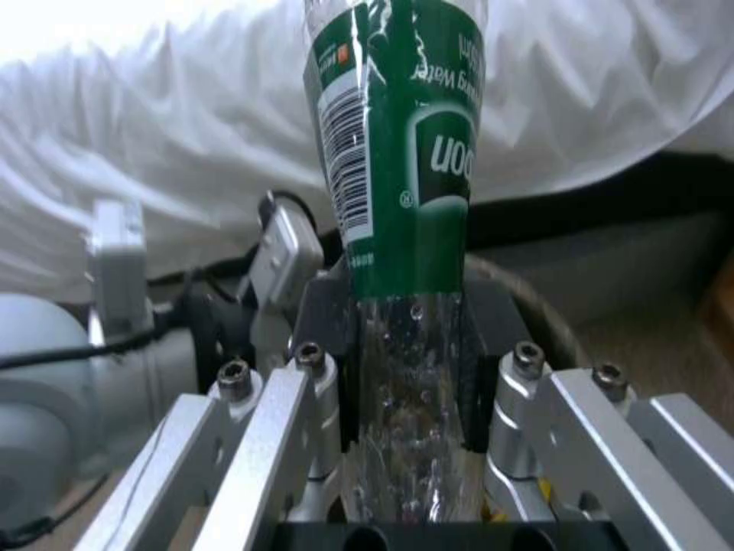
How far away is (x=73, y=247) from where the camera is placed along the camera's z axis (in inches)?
20.40

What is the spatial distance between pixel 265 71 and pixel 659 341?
835mm

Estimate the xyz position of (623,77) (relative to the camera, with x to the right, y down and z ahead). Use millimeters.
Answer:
(263, -151, 374)

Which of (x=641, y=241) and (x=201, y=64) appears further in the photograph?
(x=641, y=241)

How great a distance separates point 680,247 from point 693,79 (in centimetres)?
50.3

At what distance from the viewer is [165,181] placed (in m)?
0.481

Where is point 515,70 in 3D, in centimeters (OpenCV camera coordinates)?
(16.0, -16.4, 39.4)

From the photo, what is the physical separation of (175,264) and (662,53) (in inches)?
24.12

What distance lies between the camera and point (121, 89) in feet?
1.508

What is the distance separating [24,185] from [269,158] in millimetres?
327

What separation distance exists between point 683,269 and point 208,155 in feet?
3.060

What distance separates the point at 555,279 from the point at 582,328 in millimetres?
148

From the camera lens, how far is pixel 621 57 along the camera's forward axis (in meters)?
0.367

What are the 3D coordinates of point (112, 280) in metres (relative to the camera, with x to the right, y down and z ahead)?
(-0.189, 0.003, 0.277)

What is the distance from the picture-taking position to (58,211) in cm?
49.1

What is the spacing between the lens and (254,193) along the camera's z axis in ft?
1.573

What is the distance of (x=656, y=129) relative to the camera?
0.389 meters

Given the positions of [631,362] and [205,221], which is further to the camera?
[631,362]

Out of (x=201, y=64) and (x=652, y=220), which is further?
(x=652, y=220)

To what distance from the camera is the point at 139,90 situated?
458mm

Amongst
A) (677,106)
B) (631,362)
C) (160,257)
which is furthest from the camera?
(631,362)

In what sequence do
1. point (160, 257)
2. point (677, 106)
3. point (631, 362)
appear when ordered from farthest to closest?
point (631, 362), point (160, 257), point (677, 106)

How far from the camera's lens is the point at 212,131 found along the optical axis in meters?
0.462
